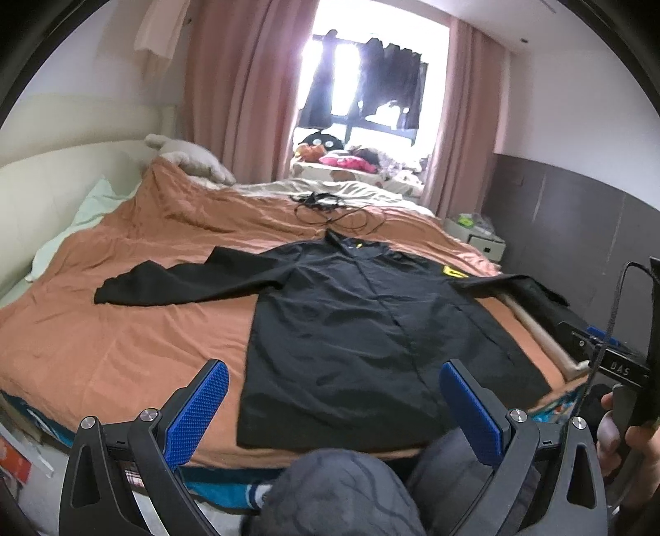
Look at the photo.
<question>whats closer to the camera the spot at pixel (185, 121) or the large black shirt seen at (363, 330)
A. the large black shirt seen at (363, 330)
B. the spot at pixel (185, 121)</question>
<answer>A</answer>
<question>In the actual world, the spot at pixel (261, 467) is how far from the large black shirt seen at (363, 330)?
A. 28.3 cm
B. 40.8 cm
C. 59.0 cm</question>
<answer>A</answer>
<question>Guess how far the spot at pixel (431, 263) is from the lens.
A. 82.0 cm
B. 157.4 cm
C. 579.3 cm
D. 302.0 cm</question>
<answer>A</answer>
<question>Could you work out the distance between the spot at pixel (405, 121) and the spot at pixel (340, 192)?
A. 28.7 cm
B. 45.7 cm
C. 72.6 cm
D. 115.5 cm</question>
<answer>D</answer>
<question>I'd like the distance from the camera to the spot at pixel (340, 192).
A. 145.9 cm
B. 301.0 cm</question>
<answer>A</answer>
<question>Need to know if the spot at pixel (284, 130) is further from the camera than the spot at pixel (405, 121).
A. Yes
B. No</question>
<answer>B</answer>
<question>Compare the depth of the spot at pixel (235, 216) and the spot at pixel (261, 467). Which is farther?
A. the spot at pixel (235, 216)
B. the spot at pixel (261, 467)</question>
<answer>A</answer>
